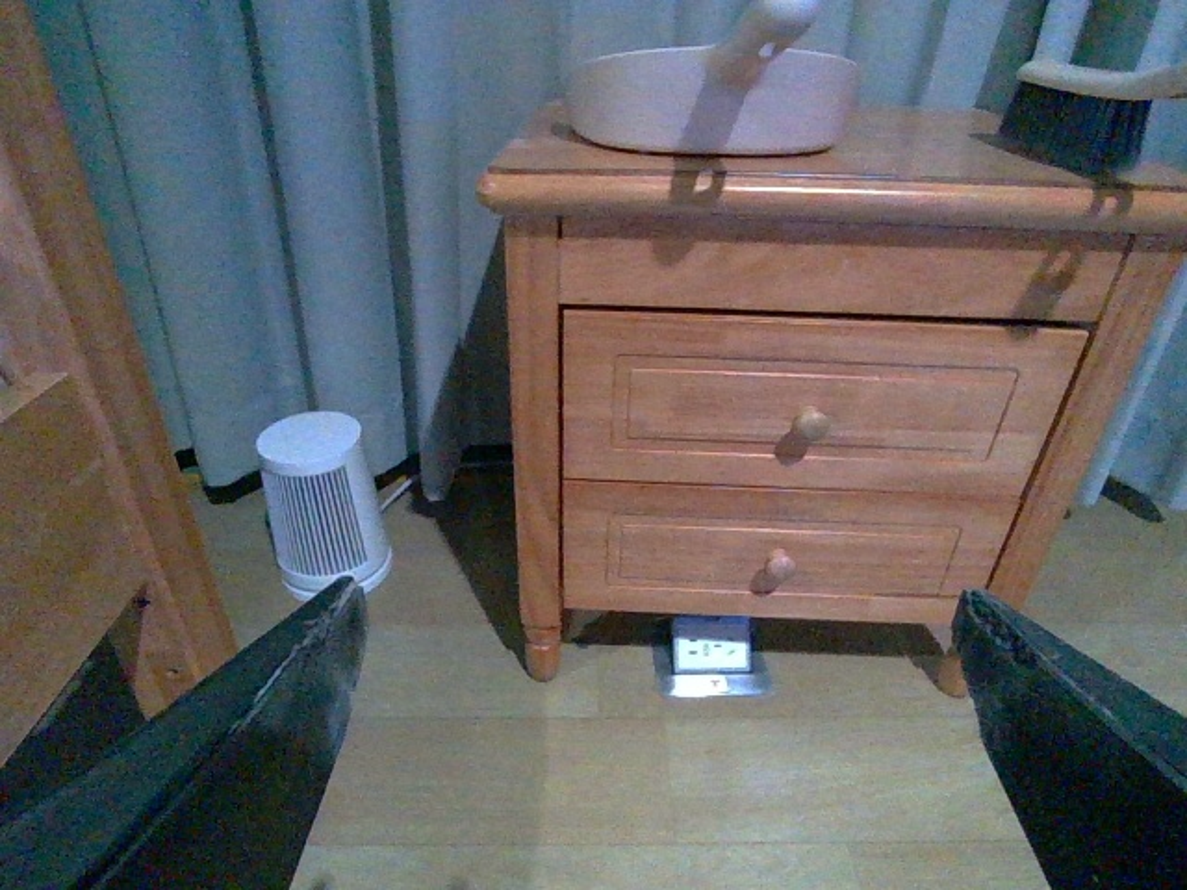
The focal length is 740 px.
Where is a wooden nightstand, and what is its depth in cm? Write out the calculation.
Location: (818, 384)
Opposite edges: (511, 396), (1145, 335)
Size in pixels = sqrt((1145 - 511)**2 + (396 - 335)**2) = 637 px
True size ~ 45.6 cm
Depth = focal length * true size / size in pixels = 740 * 45.6 / 637 = 53.0 cm
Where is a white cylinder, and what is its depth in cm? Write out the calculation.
Location: (319, 486)
Opposite edges: (269, 515), (375, 494)
Size in pixels = sqrt((375 - 269)**2 + (515 - 494)**2) = 108 px
True size ~ 11.3 cm
Depth = focal length * true size / size in pixels = 740 * 11.3 / 108 = 77.4 cm
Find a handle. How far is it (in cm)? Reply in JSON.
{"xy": [809, 425], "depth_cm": 56.9}
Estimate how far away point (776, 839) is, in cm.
61.5
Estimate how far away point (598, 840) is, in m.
0.61
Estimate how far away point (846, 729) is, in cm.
69.9
